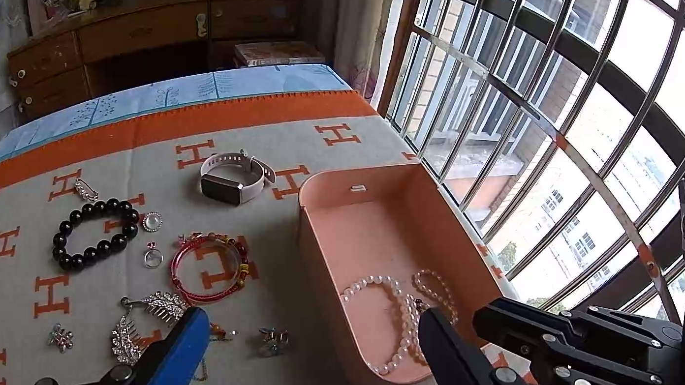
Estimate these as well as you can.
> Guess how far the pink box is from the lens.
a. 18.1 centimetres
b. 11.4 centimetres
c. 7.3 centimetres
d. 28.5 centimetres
d.
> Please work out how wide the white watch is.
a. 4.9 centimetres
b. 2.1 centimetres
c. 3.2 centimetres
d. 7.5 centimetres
d.
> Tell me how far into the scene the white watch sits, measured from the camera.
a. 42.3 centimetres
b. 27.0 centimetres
b.
